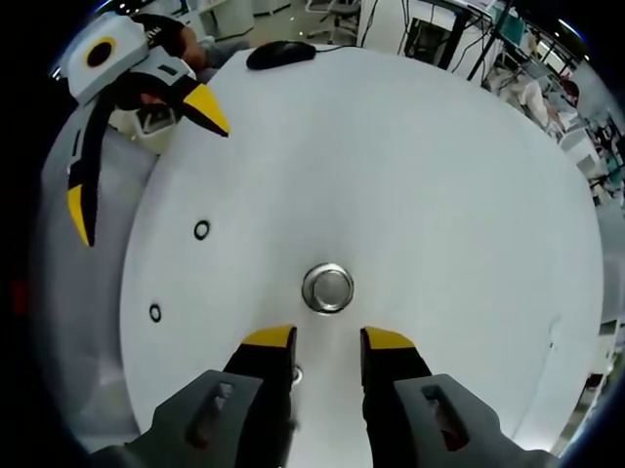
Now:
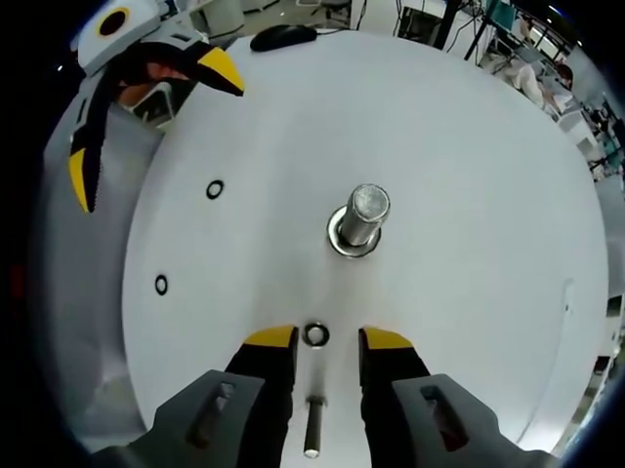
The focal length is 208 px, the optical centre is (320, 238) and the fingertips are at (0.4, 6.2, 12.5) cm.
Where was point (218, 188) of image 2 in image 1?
[205, 229]
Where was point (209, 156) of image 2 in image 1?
[198, 192]
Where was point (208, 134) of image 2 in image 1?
[198, 166]
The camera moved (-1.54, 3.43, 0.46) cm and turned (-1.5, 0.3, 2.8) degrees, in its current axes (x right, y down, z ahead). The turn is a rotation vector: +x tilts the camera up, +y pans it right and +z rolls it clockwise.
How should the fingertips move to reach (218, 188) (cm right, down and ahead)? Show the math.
In image 1: (205, 229)
Lens distortion: too large to triangulate
Depth by eye ≈ 15.9 cm
Right of the camera ≈ -8.7 cm
Down from the camera ≈ -4.3 cm
Offset = (right, down, depth) − fingertips = (-8.7, -4.3, 15.9) − (0.4, 6.2, 12.5) = (-9.1, -10.5, 3.4) cm
If I closed now, would that point be between the fingertips? no
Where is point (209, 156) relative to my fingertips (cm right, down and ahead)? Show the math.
In image 1: (198, 192)
Lens distortion: too large to triangulate
Depth by eye ≈ 16.7 cm
Right of the camera ≈ -10.6 cm
Down from the camera ≈ -7.9 cm
Offset = (right, down, depth) − fingertips = (-10.6, -7.9, 16.7) − (0.4, 6.2, 12.5) = (-11.0, -14.1, 4.2) cm
If I closed now, would that point be between the fingertips? no
